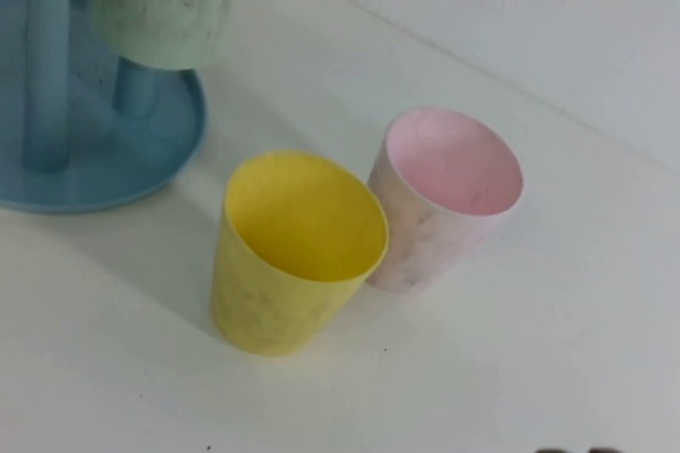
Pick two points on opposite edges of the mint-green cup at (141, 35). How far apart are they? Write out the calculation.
True span ≈ 6.4 cm
Edges: (97, 35), (221, 35)
Span in the image = 221 − 97 = 124 px
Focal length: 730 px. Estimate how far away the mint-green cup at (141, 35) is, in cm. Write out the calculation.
Distance = focal length × true span / span in the image = 730 × 6.4 / 124 = 37.7 cm
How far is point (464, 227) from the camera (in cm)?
36.2
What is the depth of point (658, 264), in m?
0.51
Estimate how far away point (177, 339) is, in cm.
37.0
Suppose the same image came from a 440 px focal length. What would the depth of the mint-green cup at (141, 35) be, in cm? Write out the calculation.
Distance = focal length × true span / span in the image = 440 × 6.4 / 124 = 22.7 cm
